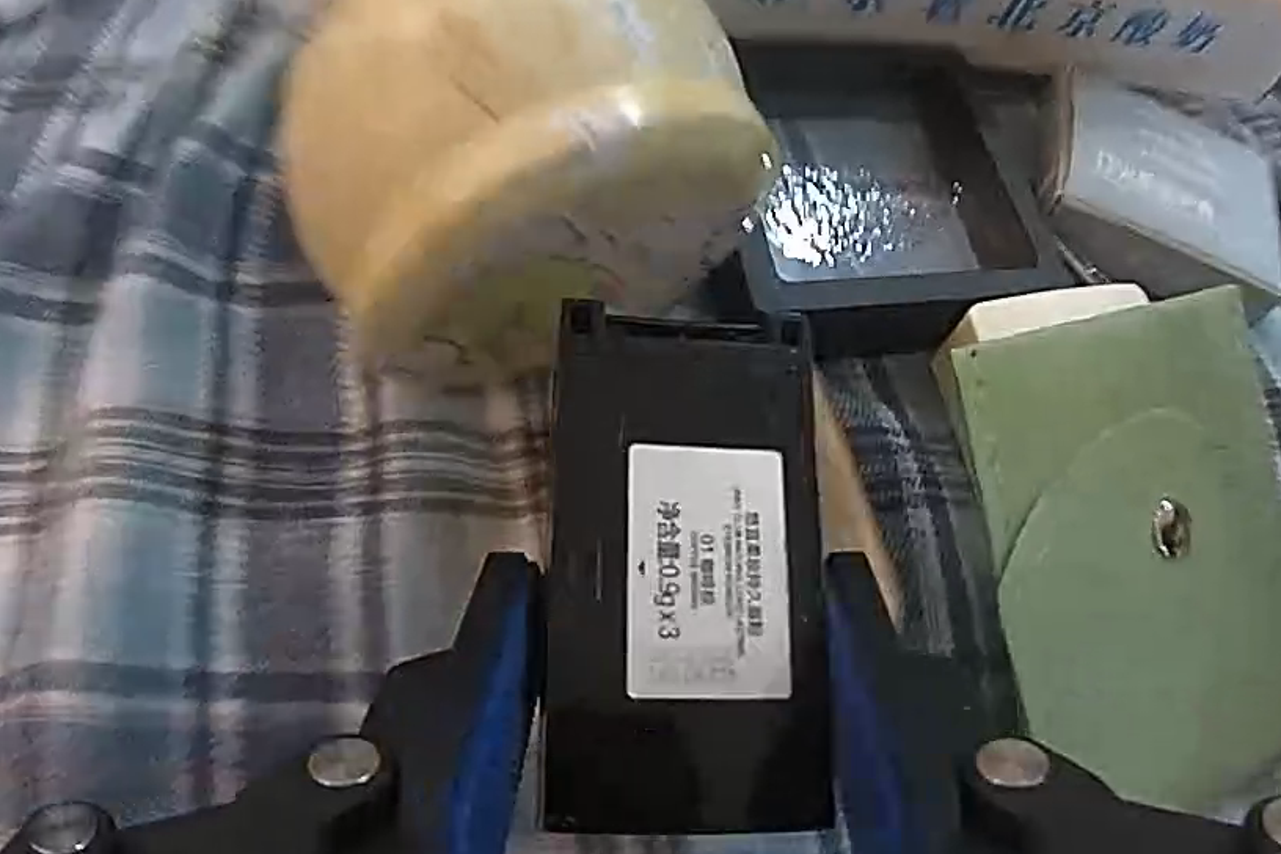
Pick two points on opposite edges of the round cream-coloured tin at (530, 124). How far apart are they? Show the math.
True span ~ 6.7 cm
Edge pixels: (301, 245), (719, 25)
Span in pixels = sqrt((719 - 301)**2 + (245 - 25)**2) = 472 px
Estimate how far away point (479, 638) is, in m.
0.10
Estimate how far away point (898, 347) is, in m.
0.19
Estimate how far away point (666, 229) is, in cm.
13.4
